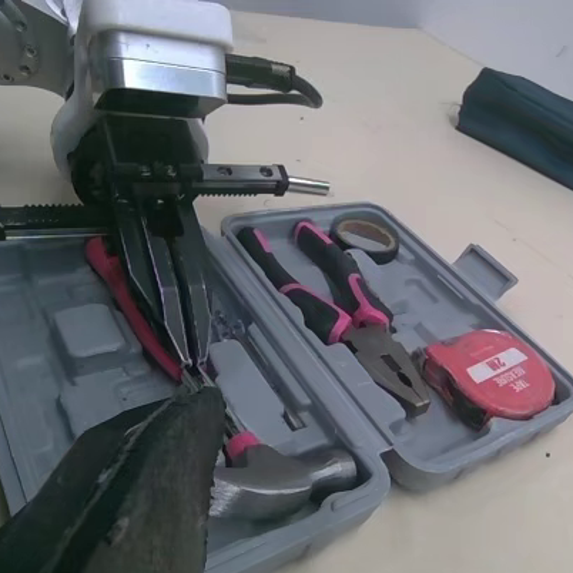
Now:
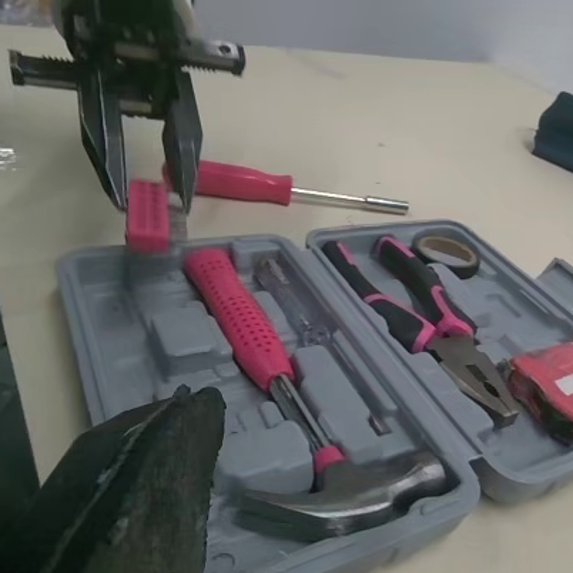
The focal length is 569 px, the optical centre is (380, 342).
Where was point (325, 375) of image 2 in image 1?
[239, 371]
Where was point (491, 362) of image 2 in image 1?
[405, 352]
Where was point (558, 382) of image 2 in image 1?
[469, 370]
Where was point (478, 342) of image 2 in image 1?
[394, 330]
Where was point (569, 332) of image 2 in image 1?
[483, 318]
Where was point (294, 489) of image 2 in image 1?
hidden
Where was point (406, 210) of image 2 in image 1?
[327, 190]
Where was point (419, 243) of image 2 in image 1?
[338, 227]
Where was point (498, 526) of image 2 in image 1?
[409, 514]
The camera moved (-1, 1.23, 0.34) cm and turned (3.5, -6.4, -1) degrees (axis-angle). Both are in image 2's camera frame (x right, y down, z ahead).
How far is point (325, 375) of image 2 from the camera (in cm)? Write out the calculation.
In image 1: (239, 371)
Lens distortion: small
Corrected for the turn = (239, 371) rotated by (-3.5, 6.4, 1) degrees = (304, 403)
Parallax in y = 403 − 375 = 28 px
Pixels from centre = 403 − 342 = 61 px
Depth = (focal length × move down − pixels from centre × move ahead) / parallax = (569 × 1.23 − 61 × 0.34) / 28 = (699.87 − 20.74) / 28 = 679.13 / 28 = 24.3 cm
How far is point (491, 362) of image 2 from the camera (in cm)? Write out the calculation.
In image 1: (405, 352)
Lens distortion: small
Corrected for the turn = (405, 352) rotated by (-3.5, 6.4, 1) degrees = (469, 388)
Parallax in y = 388 − 362 = 26 px
Pixels from centre = 388 − 342 = 46 px
Depth = (focal length × move down − pixels from centre × move ahead) / parallax = (569 × 1.23 − 46 × 0.34) / 26 = (699.87 − 15.64) / 26 = 684.23 / 26 = 26.3 cm
